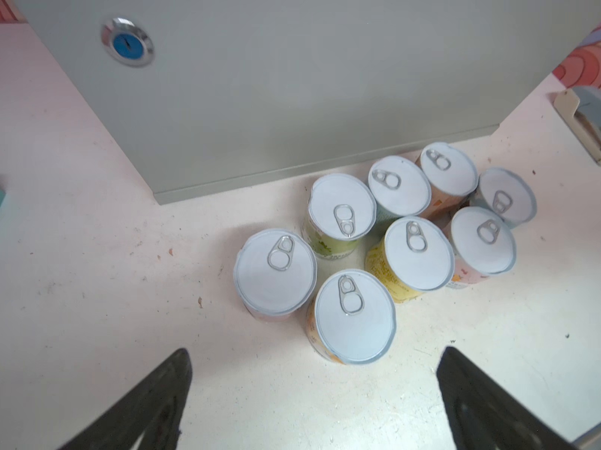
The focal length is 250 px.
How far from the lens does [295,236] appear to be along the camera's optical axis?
0.245 meters

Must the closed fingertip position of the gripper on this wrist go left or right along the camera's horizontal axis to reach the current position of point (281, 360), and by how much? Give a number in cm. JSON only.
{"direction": "left", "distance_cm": 2.3}

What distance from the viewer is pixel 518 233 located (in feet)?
1.135

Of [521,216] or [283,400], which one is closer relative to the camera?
[283,400]

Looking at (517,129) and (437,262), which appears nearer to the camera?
(437,262)

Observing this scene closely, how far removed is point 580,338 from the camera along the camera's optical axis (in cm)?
29.3

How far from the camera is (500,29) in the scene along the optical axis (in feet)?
0.777

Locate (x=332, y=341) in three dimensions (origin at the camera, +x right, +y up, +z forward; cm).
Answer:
(2.7, -9.1, 21.1)

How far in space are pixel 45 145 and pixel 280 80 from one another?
0.317m

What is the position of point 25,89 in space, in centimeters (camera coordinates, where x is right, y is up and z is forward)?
(-37.0, 17.2, 35.8)

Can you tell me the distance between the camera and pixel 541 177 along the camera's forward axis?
0.394m

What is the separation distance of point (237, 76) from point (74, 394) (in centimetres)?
28.9

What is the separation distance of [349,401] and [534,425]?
22.1 cm

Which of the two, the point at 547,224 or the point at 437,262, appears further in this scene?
the point at 547,224

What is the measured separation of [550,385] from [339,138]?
0.356 metres

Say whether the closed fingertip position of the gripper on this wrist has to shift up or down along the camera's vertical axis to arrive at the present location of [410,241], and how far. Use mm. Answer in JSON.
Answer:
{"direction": "up", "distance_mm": 34}

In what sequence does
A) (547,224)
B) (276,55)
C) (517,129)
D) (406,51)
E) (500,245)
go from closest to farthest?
(276,55) < (406,51) < (500,245) < (547,224) < (517,129)

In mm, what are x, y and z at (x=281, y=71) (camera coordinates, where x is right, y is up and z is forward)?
(-15, 120, 209)

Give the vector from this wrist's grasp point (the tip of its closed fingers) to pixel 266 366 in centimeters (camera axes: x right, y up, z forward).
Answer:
(-3.7, -8.1, 15.8)

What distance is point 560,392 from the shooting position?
0.874 ft

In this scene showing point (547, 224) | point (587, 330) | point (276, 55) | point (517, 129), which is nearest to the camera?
point (276, 55)

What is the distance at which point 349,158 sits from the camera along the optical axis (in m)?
0.347

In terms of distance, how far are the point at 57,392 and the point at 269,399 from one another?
18.1cm

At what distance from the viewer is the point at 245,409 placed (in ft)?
0.779

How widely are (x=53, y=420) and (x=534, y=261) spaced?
0.547 m

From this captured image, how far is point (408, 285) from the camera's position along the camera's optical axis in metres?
0.237

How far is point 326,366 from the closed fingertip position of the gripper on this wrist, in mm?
185
